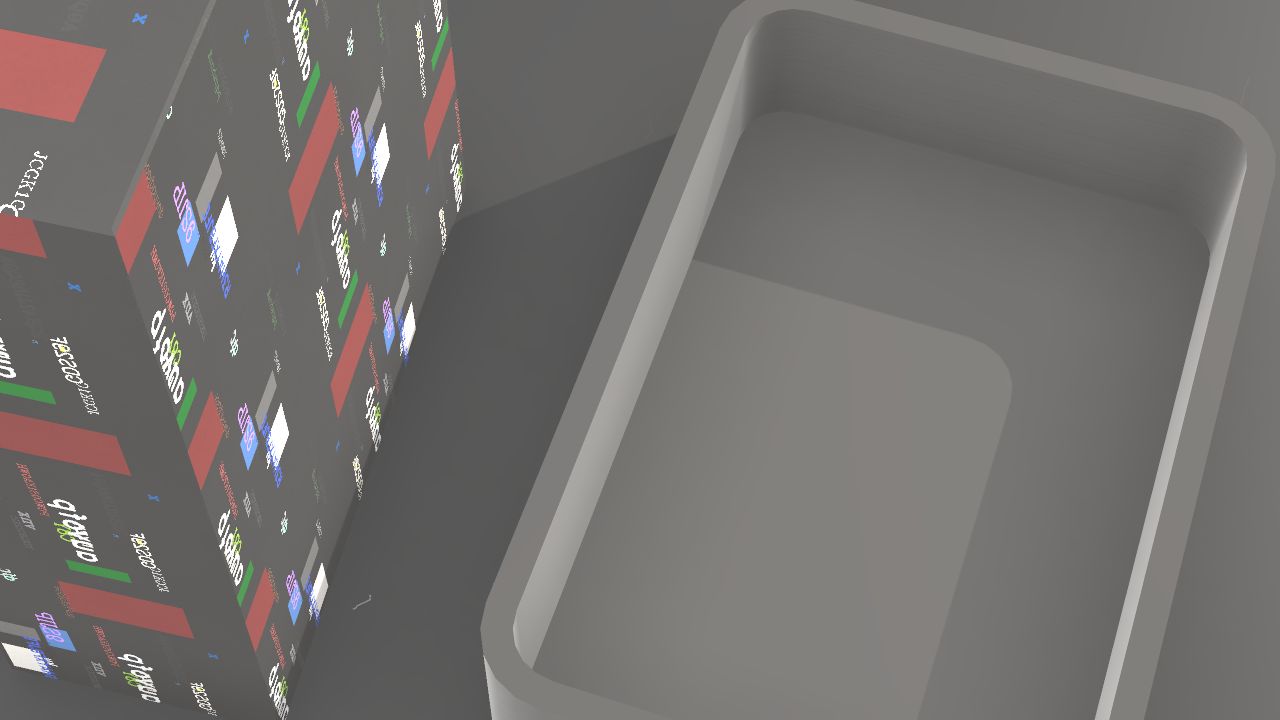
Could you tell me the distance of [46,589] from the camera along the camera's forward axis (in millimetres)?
510

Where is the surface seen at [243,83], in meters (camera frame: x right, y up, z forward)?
(-0.072, 0.050, 0.423)

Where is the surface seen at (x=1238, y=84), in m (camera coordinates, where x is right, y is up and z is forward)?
(0.167, 0.077, 0.652)

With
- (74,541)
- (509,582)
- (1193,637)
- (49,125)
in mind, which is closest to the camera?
(49,125)

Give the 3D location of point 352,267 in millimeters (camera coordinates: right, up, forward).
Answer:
(-65, 21, 528)

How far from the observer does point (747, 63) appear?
613 mm

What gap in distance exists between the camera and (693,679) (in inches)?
21.88

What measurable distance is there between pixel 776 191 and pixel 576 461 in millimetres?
125

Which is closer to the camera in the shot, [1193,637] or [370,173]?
[370,173]

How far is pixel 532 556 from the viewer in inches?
20.63

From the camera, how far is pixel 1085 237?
0.621 meters

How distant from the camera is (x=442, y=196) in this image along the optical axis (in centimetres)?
60.5

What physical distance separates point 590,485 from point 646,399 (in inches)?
1.56

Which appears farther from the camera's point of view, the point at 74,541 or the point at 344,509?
the point at 344,509

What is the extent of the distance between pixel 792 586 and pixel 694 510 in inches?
1.23

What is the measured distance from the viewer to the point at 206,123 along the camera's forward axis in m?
0.407

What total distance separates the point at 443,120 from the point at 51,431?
0.576 feet

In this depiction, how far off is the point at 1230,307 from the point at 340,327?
211 mm

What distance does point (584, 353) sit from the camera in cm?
60.6

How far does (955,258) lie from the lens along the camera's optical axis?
2.027 feet

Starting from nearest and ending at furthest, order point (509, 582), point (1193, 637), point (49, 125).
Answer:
1. point (49, 125)
2. point (509, 582)
3. point (1193, 637)

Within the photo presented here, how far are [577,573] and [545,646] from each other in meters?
0.021
